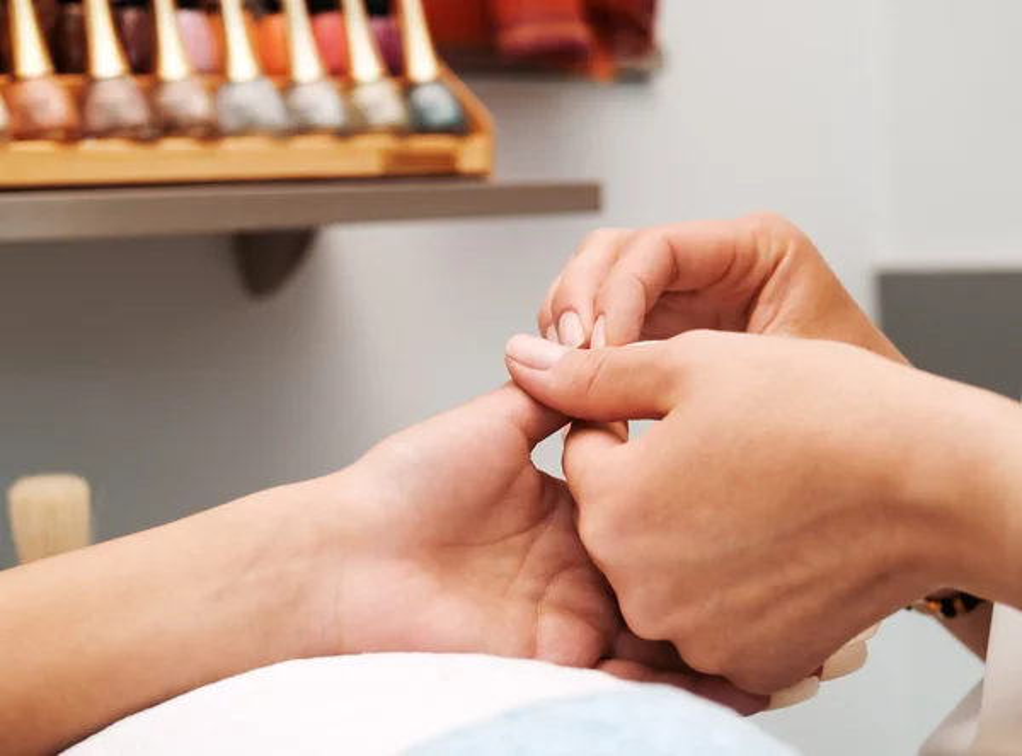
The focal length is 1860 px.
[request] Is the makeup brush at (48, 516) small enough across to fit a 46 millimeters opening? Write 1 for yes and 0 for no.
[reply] 1
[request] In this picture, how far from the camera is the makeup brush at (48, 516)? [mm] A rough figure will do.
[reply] 644
